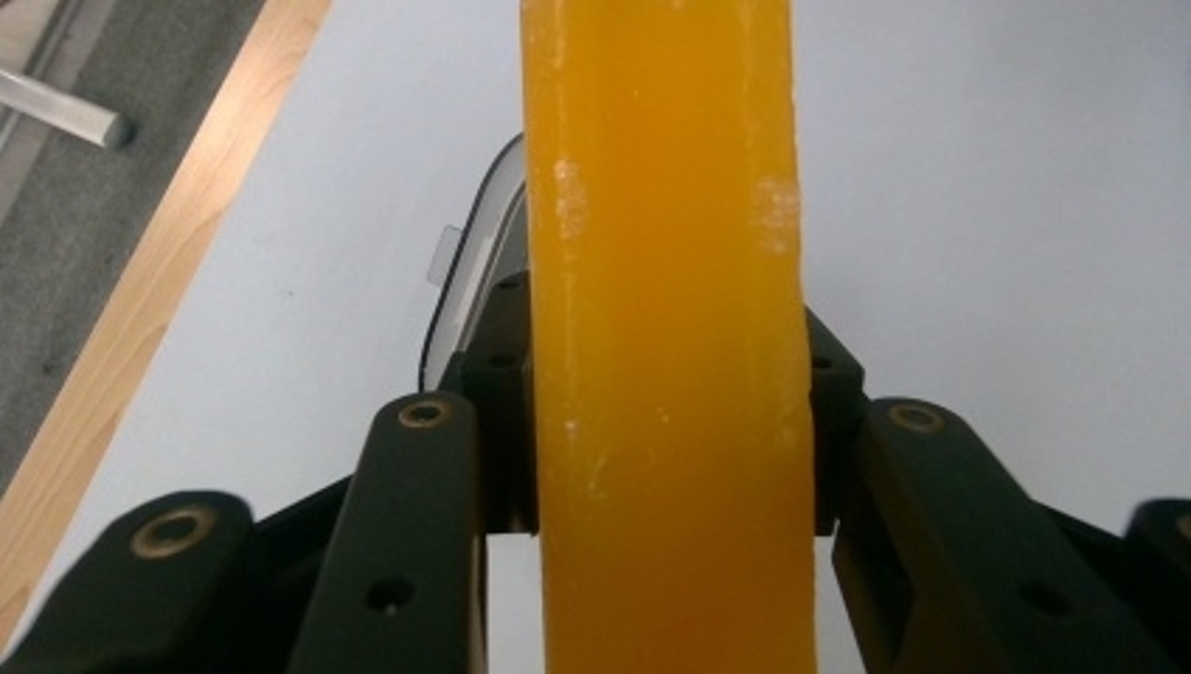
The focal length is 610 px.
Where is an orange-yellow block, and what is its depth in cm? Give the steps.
Location: (672, 360)
Edges: (533, 341), (806, 331)
Span in pixels = √((806 − 533)² + (341 − 331)²) = 273 px
Physical span ≈ 3.5 cm
Distance = focal length × physical span / span in pixels = 610 × 3.5 / 273 = 7.8 cm
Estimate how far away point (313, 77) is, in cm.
31.1
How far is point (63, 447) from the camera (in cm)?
31.9
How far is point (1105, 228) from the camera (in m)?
0.221
